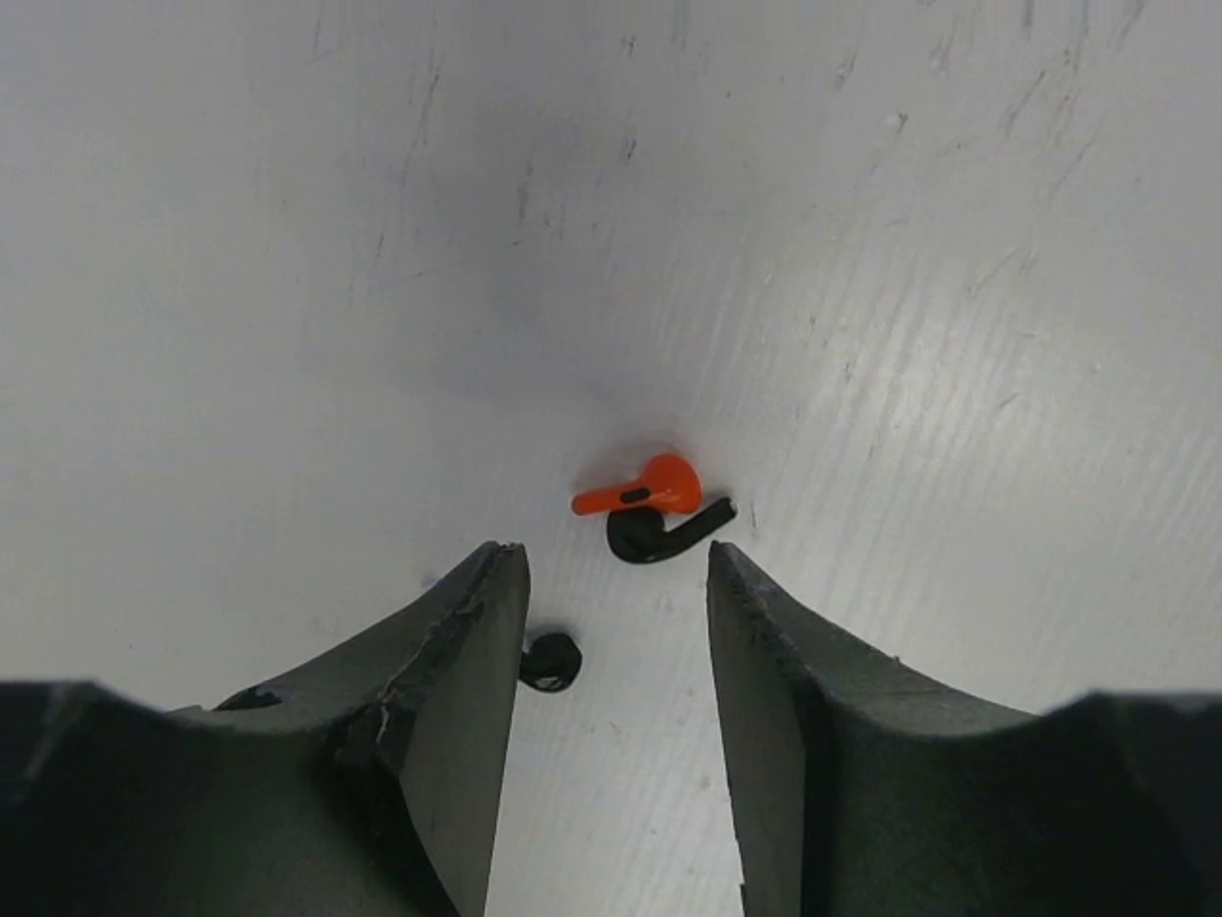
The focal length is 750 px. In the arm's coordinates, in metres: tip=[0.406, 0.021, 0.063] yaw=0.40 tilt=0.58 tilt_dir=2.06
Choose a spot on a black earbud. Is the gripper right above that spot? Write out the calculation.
Black earbud: pixel (638, 535)
Spot straight below the gripper: (622, 494)
Gap right in the picture ≈ 0.004 m
Gap up in the picture ≈ -0.010 m
Picture right, in the arm's axes = (cos(yaw), sin(yaw)) = (cos(0.40), sin(0.40)) = (0.921, 0.389)
Picture up, in the arm's axes = (-sin(yaw), cos(yaw)) = (-0.389, 0.921)
Move = gap right × picture right + gap up × picture up = 0.004 × (0.921, 0.389) + (-0.010) × (-0.389, 0.921) = (0.008, -0.008) m
Target = tip + move = (0.406, 0.021) + (0.008, -0.008) = (0.414, 0.013) m
Length of the move = √(0.008² + (-0.008)²) = 0.011 m
Lined up (within 0.02 m)? 0.011 < 0.02, so yes
